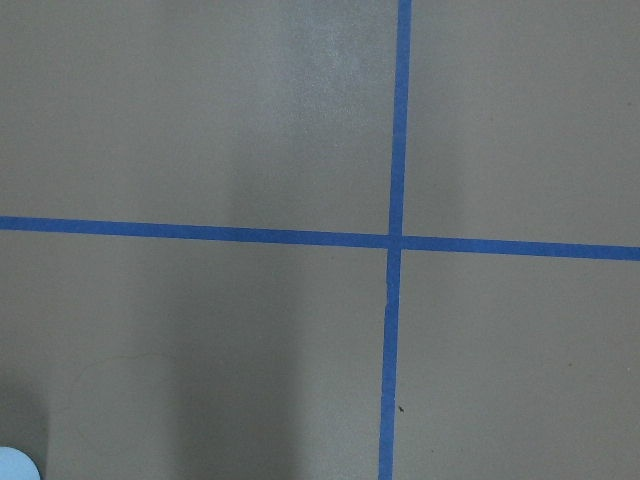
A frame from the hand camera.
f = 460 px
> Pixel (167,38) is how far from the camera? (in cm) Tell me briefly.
From the lens, pixel (167,38) is about 34.5 cm away.
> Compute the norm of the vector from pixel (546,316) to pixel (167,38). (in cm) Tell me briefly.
The direct distance between pixel (546,316) and pixel (167,38) works out to 34.4 cm.
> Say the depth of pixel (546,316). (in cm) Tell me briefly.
The distance from the camera to pixel (546,316) is 33.0 cm.
